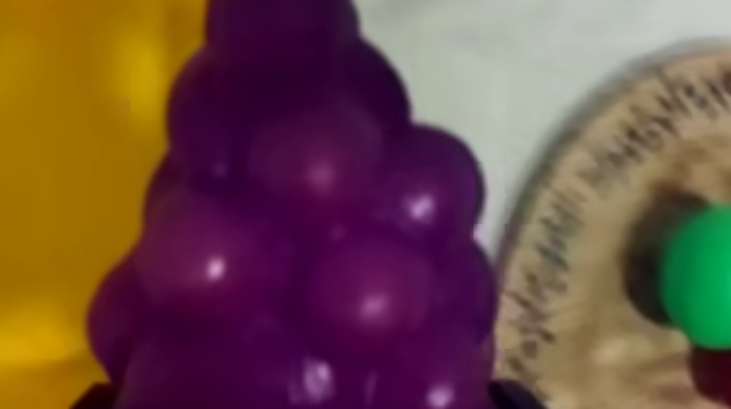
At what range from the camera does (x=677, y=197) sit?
15.02 inches

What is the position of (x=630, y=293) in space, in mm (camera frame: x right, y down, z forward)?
(140, 46, 378)

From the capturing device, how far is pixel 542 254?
0.370 meters

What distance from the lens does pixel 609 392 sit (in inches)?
14.88

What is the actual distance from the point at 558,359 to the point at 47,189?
26.8 cm

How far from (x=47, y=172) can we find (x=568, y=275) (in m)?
0.263

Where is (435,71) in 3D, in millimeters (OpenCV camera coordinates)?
(35, -66, 370)

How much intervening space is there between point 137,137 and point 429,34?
15.2 centimetres

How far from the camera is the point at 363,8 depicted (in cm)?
36.4

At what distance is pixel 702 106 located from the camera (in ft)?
1.258

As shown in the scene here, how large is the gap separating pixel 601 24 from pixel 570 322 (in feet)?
0.512

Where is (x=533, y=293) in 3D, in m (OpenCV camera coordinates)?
(0.084, 0.044, 0.369)

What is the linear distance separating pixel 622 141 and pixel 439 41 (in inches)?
4.26

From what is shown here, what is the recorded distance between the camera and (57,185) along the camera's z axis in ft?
1.120

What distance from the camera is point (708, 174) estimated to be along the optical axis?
38.4 cm

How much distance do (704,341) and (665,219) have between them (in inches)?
2.73

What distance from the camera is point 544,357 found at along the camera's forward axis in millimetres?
371

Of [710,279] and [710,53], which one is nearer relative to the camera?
[710,279]

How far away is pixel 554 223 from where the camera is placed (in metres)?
0.371
